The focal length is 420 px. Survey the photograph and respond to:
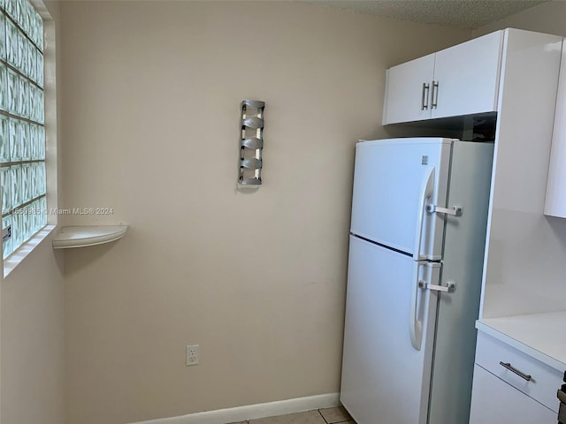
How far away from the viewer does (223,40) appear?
223 cm

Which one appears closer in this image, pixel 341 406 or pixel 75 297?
pixel 75 297

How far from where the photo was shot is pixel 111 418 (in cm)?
229

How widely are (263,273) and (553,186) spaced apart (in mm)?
1498

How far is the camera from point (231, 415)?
249cm

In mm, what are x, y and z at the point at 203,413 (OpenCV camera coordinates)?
(-457, 1168, 2441)

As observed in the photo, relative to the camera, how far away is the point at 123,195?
7.09ft

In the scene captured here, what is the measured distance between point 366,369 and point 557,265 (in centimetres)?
109

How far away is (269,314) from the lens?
8.20ft

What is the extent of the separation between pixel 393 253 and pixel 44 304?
156cm

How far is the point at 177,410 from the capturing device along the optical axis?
7.85 feet

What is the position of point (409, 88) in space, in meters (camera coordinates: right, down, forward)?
(0.69, -0.68, 2.33)

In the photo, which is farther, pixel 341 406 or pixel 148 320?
pixel 341 406

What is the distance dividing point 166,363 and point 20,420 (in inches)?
42.2

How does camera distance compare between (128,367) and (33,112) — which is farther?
(128,367)

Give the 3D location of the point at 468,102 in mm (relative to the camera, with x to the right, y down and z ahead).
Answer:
(825, -490, 1882)

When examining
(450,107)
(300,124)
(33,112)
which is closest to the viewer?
(33,112)

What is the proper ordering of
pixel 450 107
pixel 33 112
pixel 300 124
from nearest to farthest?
pixel 33 112 → pixel 450 107 → pixel 300 124

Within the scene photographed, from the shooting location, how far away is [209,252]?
2342mm

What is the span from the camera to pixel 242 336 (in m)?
2.46

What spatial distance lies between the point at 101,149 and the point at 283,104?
39.2 inches

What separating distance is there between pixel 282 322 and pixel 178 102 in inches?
54.8

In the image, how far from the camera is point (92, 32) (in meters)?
2.03
